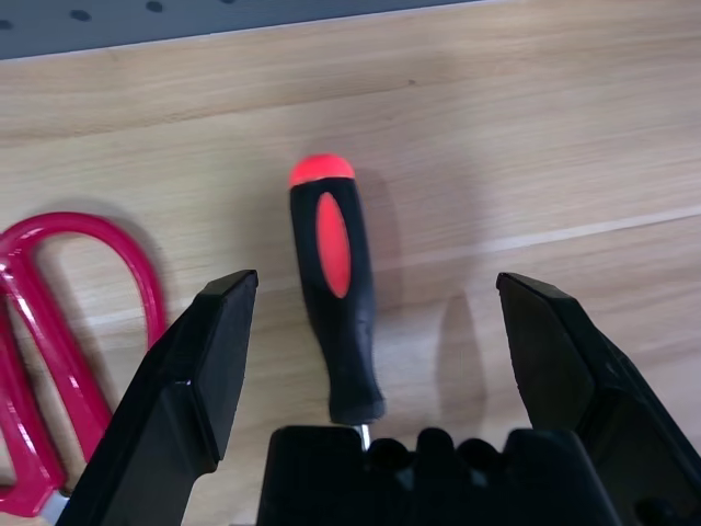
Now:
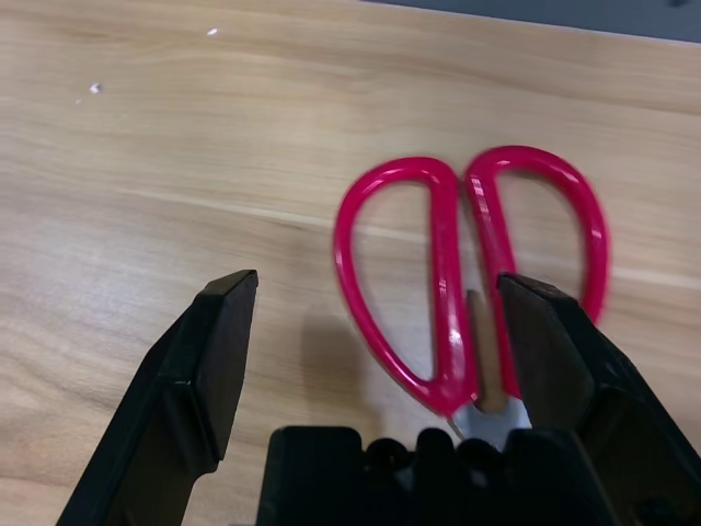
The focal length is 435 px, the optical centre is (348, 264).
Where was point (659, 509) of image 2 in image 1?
on the gripper
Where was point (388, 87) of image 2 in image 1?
out of view
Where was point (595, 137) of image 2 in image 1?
[136, 169]
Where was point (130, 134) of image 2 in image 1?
out of view
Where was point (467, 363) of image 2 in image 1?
[43, 455]
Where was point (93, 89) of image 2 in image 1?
out of view
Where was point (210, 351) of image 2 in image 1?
on the gripper
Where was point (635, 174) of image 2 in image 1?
[182, 197]
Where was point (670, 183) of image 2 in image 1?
[216, 195]
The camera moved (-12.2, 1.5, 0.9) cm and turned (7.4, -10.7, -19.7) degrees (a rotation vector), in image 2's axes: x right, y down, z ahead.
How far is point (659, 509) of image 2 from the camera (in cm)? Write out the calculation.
In image 1: it moves with the camera, so can't triangulate
Depth by eye ≈ 6.0 cm
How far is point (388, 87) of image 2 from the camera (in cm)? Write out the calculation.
In image 1: out of view, so can't triangulate
Depth by eye ≈ 16.6 cm
